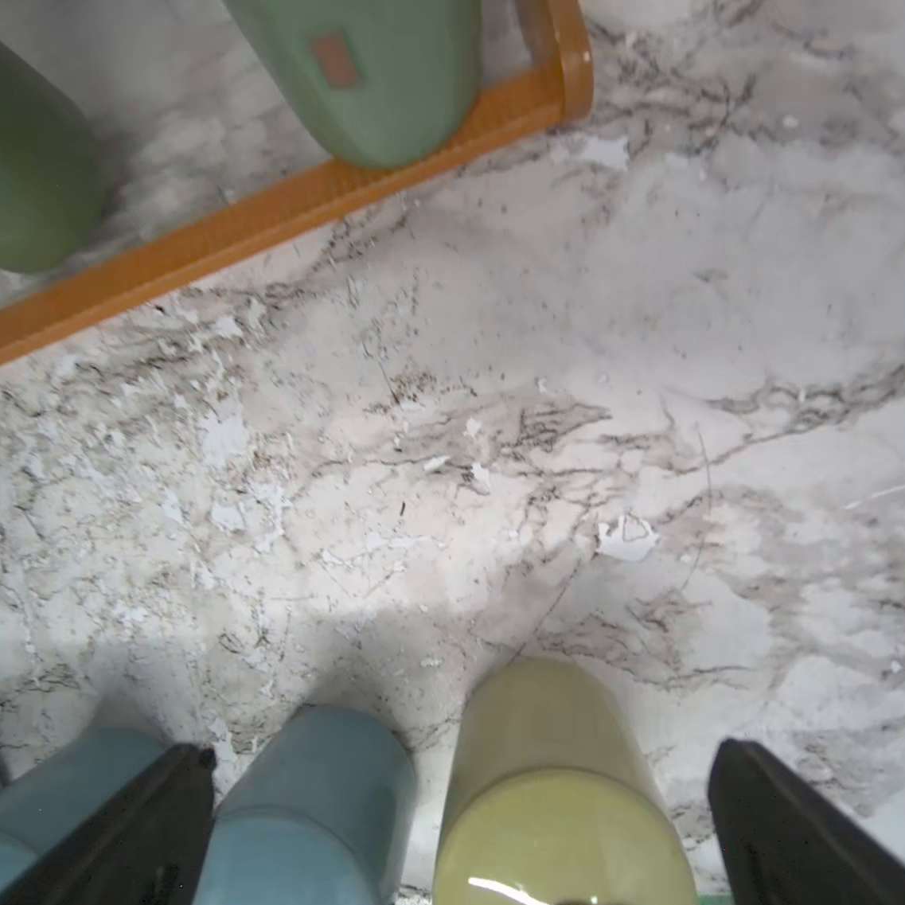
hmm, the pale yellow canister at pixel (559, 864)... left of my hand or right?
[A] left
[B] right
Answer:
B
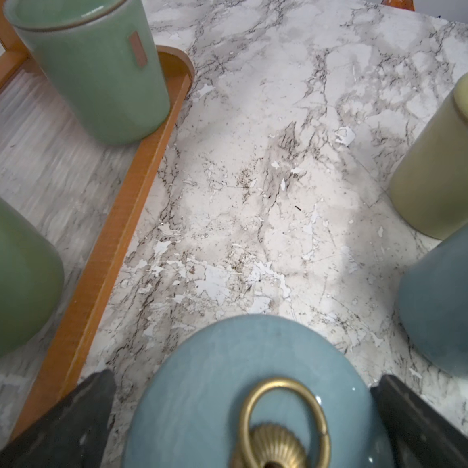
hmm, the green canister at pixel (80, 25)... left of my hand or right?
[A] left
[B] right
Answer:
A
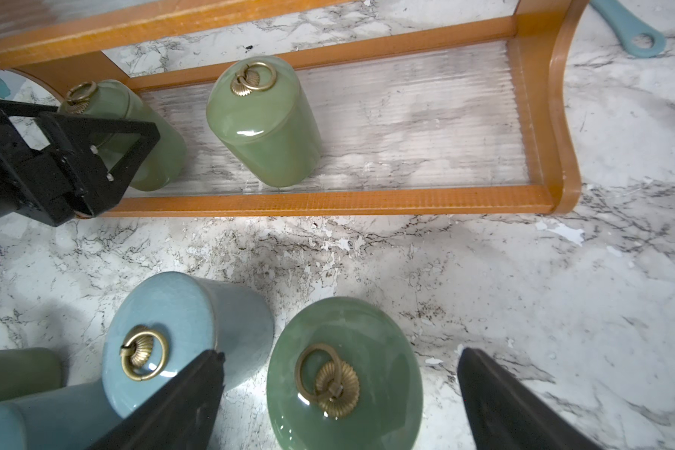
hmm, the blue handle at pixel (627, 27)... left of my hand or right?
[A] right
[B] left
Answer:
A
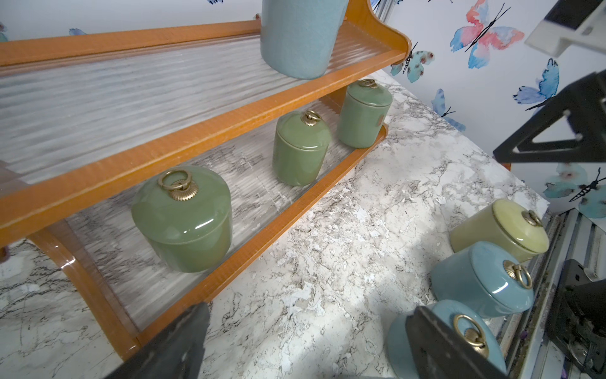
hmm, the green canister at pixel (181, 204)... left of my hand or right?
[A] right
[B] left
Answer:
B
